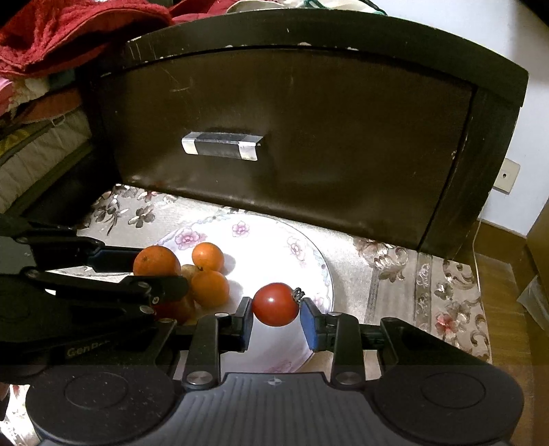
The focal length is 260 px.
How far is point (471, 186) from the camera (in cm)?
17.6
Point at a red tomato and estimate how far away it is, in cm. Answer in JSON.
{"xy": [275, 303], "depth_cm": 13.1}
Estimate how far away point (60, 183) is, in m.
0.29
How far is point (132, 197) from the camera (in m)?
0.34
